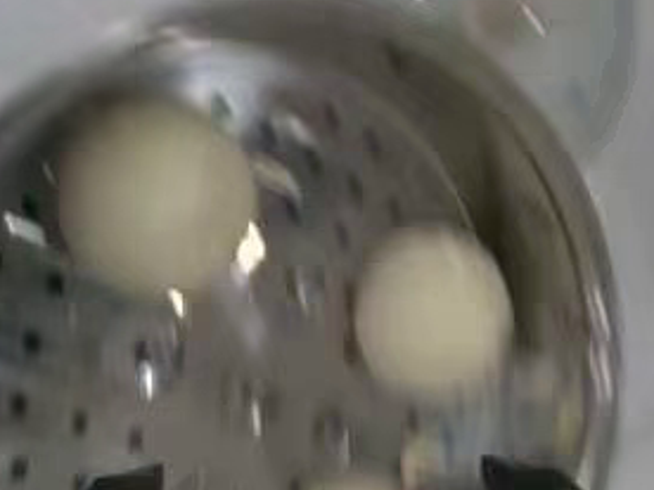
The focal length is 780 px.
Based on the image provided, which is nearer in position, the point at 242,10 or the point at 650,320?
the point at 242,10

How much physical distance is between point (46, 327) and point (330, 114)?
15.0 cm

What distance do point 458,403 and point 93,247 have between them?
7.63 inches

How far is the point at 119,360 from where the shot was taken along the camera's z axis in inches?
11.60

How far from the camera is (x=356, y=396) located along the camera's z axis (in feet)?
1.141

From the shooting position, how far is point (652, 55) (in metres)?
0.687

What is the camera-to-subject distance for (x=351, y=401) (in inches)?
13.63

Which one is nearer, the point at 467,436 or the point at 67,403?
the point at 67,403

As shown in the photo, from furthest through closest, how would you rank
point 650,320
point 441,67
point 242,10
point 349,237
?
point 650,320, point 349,237, point 441,67, point 242,10

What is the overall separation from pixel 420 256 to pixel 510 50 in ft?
1.027

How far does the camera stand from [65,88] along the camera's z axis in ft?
0.732

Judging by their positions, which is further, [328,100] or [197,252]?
[328,100]

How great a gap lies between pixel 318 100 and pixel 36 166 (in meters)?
0.123

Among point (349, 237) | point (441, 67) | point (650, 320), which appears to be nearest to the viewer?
point (441, 67)

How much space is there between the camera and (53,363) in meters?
0.281

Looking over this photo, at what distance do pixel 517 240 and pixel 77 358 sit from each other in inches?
7.95

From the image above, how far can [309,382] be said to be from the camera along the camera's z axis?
336 mm

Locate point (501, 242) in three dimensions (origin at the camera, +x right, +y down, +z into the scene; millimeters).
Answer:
(82, -1, 373)

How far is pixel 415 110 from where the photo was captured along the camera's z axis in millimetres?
348

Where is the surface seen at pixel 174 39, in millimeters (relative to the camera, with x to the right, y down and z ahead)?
(-47, -62, 240)

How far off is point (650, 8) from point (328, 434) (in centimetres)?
52.2

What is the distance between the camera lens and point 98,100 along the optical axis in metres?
0.277

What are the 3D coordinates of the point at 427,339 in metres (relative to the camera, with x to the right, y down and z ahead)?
(0.042, 0.041, 0.332)
